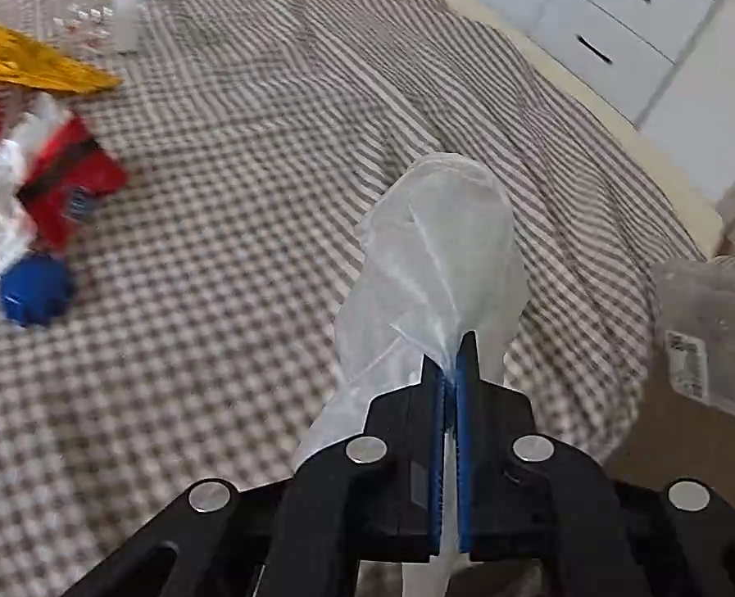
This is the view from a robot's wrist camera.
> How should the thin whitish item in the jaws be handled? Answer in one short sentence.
Keep a firm grip and lift it slowly so it doesn't slip or tear.
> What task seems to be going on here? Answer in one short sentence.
The gripper seems to be picking up litter from a checked cloth.
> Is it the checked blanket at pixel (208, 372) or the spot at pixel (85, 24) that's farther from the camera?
the spot at pixel (85, 24)
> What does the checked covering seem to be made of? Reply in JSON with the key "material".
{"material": "fabric"}
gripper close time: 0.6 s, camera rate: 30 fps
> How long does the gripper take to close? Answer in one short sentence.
The gripper takes 0.6 s to close.
